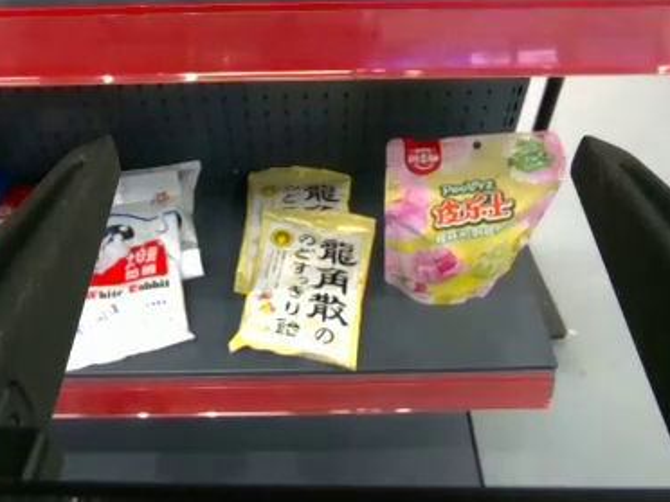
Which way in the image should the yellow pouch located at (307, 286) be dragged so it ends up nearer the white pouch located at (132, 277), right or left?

Left

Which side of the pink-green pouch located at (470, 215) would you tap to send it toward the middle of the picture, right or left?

Right

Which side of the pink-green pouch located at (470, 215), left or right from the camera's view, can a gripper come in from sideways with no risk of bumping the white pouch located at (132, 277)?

Right

